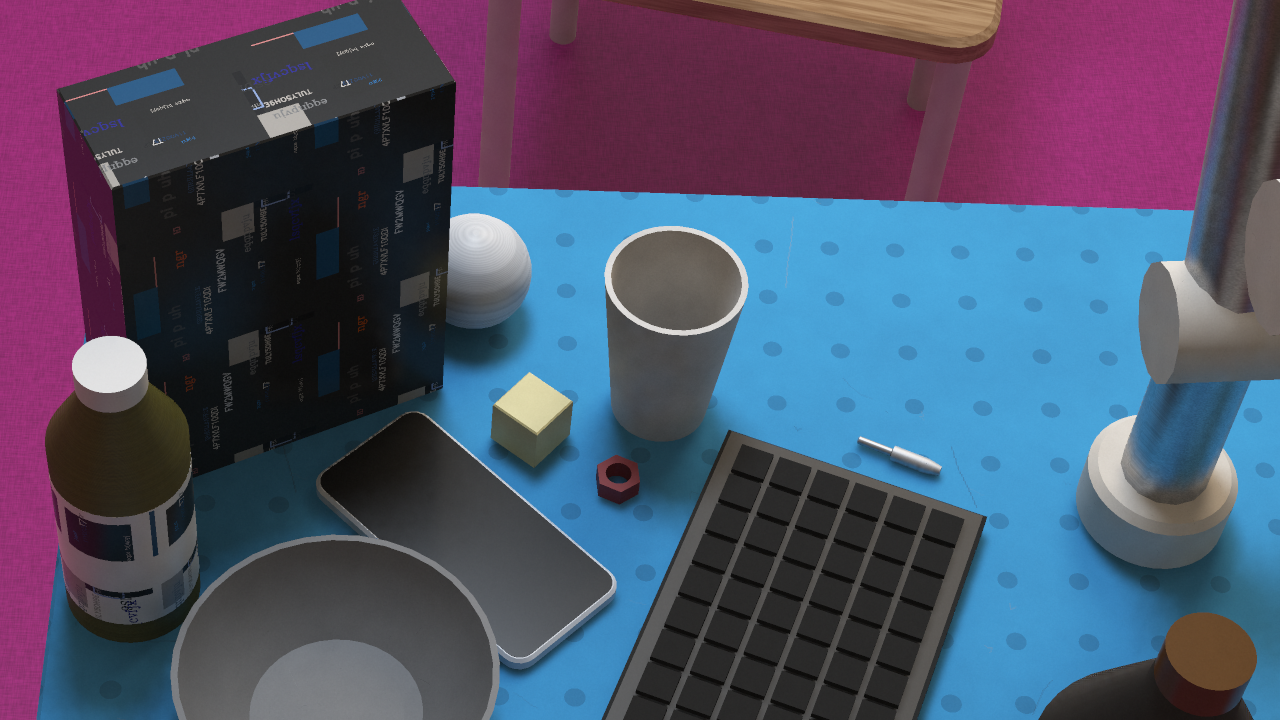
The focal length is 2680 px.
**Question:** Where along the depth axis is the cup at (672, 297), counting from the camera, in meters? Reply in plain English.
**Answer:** The depth of the cup at (672, 297) is 1.3 m.

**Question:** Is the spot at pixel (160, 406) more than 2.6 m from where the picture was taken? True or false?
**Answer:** false

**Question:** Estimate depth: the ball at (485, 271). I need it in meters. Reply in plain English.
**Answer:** From the viewpoint of this photo, the ball at (485, 271) is 1.3 m away.

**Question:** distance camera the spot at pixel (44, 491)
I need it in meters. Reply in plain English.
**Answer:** From the lens, the spot at pixel (44, 491) is about 2.4 m away.

